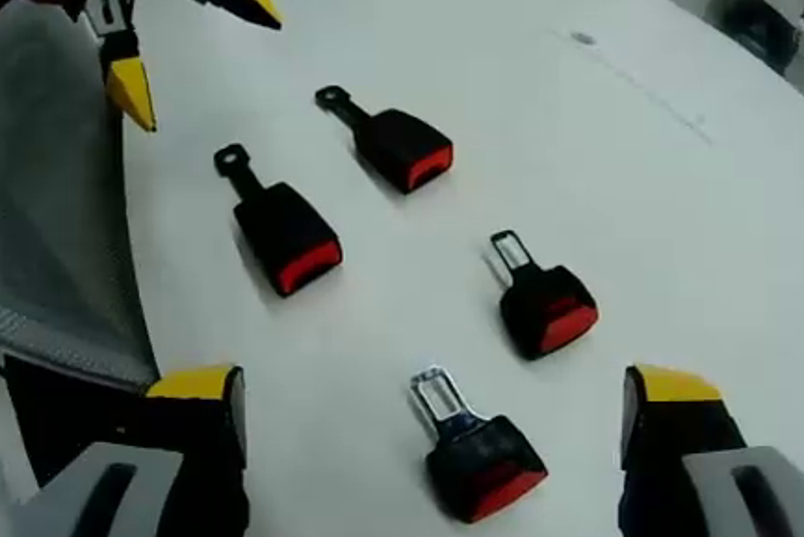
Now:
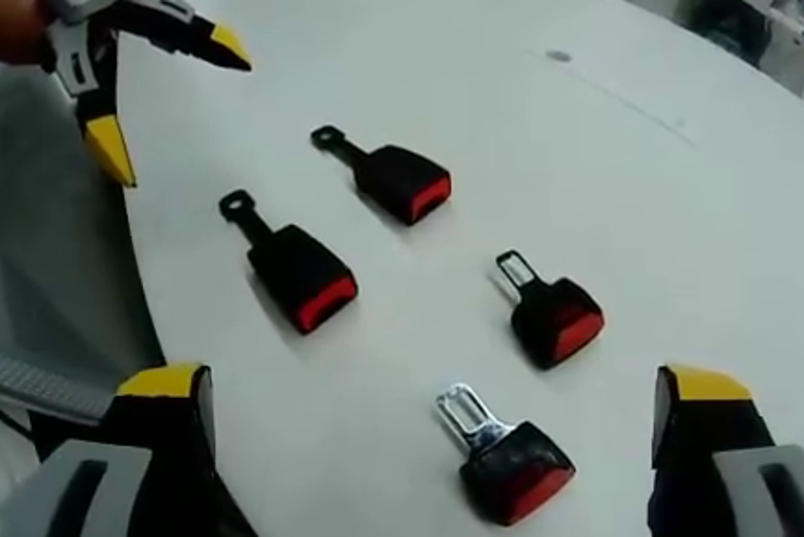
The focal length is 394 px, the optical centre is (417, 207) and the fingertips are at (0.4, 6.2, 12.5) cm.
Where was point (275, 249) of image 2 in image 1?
[263, 206]
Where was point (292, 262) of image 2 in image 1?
[278, 221]
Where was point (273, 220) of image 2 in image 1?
[266, 176]
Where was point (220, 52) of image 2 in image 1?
[250, 8]
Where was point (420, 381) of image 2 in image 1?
[397, 358]
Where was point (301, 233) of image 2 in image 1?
[291, 191]
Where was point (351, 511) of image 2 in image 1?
[312, 489]
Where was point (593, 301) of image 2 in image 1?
[588, 294]
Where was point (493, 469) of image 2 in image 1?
[462, 460]
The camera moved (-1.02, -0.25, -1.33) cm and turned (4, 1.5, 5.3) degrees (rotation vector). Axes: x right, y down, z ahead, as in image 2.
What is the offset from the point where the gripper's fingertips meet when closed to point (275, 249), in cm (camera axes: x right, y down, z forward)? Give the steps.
Match in image 1: (263, 206)
Lens distortion: small
Without the rotation = (263, 206) rotated by (-4, -1.5, -5.3) degrees = (252, 249)
Parallax in x = 252 - 275 = -23 px
Pixels from centre = 252 - 417 = -165 px
Depth = (focal length × move right - pixels from centre × move ahead) / parallax = (394 × (-1.02) - (-165) × (-1.33)) / (-23) = (-401.88 - 219.45) / (-23) = -621.33 / (-23) = 27.0 cm
Right of the camera ≈ -10.2 cm
Down from the camera ≈ 3.1 cm
Offset = (right, down, depth) - fingertips = (-10.2, 3.1, 27.0) - (0.4, 6.2, 12.5) = (-10.6, -3.1, 14.5) cm
Between the fingers? no
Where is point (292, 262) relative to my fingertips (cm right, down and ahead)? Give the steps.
Match in image 1: (278, 221)
Lens distortion: small
Without the rotation = (278, 221) rotated by (-4, -1.5, -5.3) degrees = (269, 262)
Parallax in x = 269 - 292 = -23 px
Pixels from centre = 269 - 417 = -148 px
Depth = (focal length × move right - pixels from centre × move ahead) / parallax = (394 × (-1.02) - (-148) × (-1.33)) / (-23) = (-401.88 - 196.84) / (-23) = -598.72 / (-23) = 26.0 cm
Right of the camera ≈ -8.6 cm
Down from the camera ≈ 3.8 cm
Offset = (right, down, depth) - fingertips = (-8.6, 3.8, 26.0) - (0.4, 6.2, 12.5) = (-9.0, -2.4, 13.5) cm
Between the fingers? no
